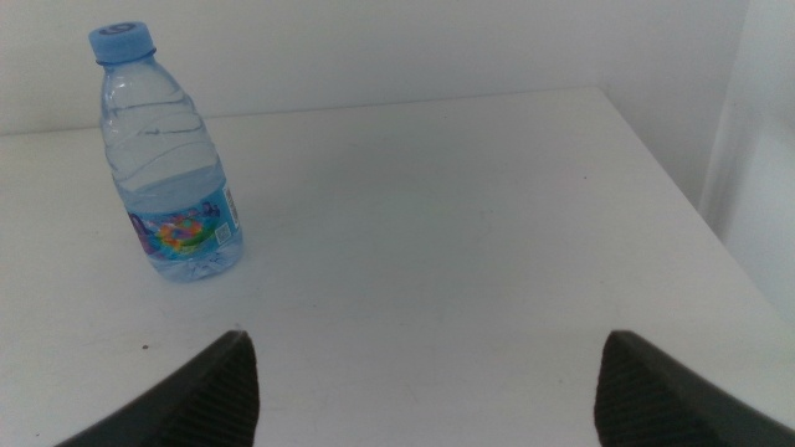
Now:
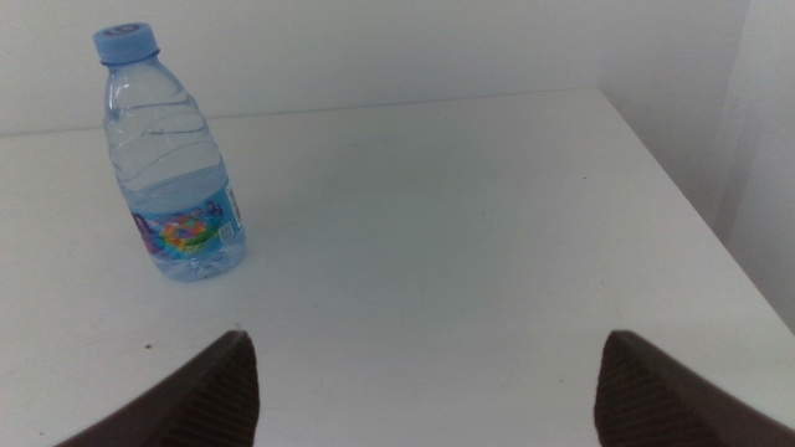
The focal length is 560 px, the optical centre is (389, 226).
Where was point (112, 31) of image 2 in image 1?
[108, 30]
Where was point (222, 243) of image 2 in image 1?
[219, 244]
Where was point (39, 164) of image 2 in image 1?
[35, 164]
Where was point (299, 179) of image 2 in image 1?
[297, 178]
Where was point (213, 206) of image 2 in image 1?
[209, 207]
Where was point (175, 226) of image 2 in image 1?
[171, 227]
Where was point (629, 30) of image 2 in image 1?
[627, 28]
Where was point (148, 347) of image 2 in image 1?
[145, 347]
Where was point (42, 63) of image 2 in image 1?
[39, 63]
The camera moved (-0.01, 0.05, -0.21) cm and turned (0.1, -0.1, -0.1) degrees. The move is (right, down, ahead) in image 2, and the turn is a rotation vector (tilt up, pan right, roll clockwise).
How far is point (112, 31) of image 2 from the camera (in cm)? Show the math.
Match in image 1: (108, 30)
Lens distortion: small
With the camera's turn undone = (108, 30) rotated by (-0.1, 0.1, 0.1) degrees = (110, 31)
Disparity in x = 110 - 112 = -2 px, too small to triangulate
Depth ≈ 31.6 cm
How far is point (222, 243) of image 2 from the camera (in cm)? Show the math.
Match in image 1: (219, 244)
Lens distortion: small
With the camera's turn undone = (219, 244) rotated by (-0.1, 0.1, 0.1) degrees = (220, 245)
Disparity in x = 220 - 222 = -2 px, too small to triangulate
Depth ≈ 37.7 cm
